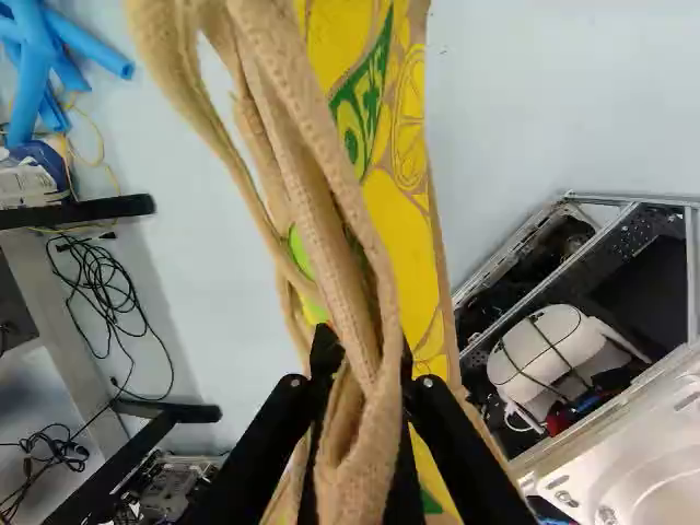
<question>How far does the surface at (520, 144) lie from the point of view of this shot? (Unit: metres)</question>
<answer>0.662</answer>
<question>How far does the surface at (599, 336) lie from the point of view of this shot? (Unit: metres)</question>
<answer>0.347</answer>
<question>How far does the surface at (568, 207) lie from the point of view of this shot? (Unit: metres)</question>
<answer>0.600</answer>
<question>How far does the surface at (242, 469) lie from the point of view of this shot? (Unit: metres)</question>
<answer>0.088</answer>
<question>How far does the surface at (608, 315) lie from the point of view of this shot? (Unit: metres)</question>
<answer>0.405</answer>
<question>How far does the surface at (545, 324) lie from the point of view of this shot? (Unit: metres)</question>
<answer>0.376</answer>
